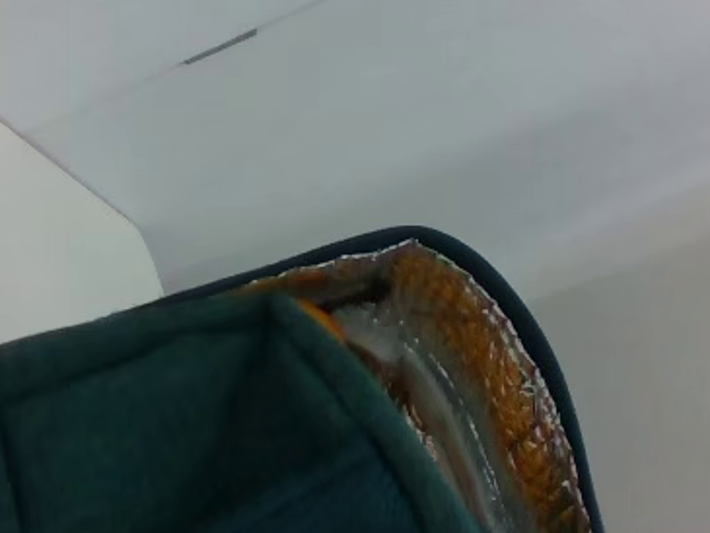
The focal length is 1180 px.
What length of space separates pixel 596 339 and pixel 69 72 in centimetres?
97.9

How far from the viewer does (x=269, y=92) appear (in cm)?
71.3

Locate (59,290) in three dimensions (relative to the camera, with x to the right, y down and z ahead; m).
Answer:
(-0.161, 0.013, 0.636)

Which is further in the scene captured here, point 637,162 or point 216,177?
point 637,162

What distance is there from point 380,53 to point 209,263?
0.32 metres

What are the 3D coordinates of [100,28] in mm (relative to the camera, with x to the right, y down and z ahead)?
(-126, -118, 586)

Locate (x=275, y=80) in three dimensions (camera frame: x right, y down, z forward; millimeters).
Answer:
(-47, -109, 702)

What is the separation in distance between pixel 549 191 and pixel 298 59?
17.51 inches

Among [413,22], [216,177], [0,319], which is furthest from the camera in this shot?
[216,177]

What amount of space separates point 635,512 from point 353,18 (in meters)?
0.96

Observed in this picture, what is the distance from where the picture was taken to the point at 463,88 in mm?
799

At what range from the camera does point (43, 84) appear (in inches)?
24.39

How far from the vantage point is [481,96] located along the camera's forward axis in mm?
818

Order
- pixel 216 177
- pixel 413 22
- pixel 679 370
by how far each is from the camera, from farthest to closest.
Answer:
pixel 679 370 > pixel 216 177 > pixel 413 22

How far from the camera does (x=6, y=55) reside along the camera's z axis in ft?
1.91

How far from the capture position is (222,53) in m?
0.65

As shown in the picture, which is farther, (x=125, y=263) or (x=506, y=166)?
(x=506, y=166)

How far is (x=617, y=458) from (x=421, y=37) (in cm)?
87.8

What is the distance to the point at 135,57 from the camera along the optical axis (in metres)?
0.62

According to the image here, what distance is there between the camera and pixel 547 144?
3.133ft

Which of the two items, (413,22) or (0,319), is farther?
(413,22)

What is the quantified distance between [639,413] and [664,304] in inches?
5.27

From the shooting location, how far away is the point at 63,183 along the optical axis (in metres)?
0.72
